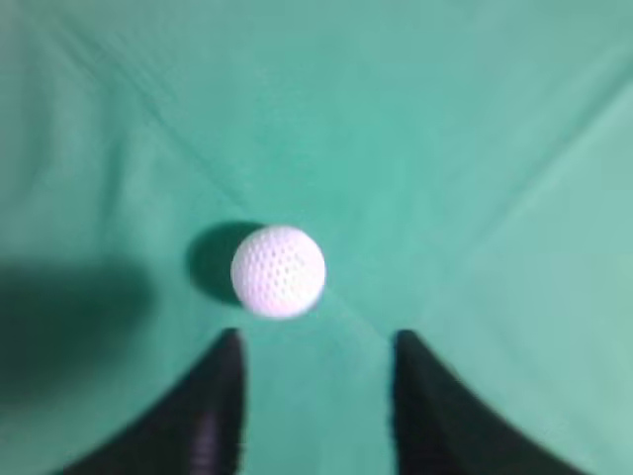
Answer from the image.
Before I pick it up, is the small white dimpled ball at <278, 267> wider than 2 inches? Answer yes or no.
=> no
